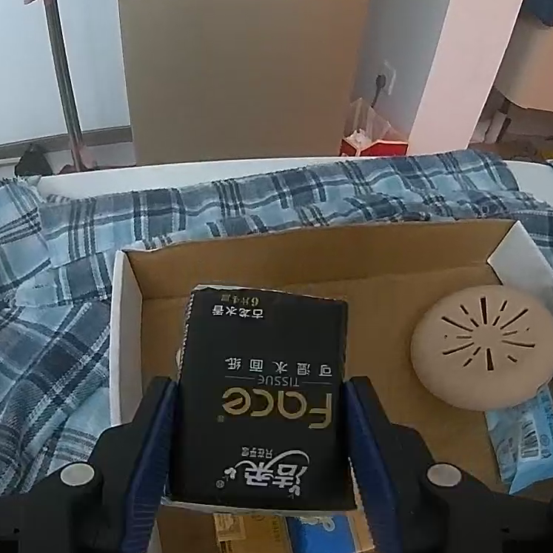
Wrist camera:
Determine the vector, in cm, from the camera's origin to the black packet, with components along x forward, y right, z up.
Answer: (10.6, 0.0, -4.1)
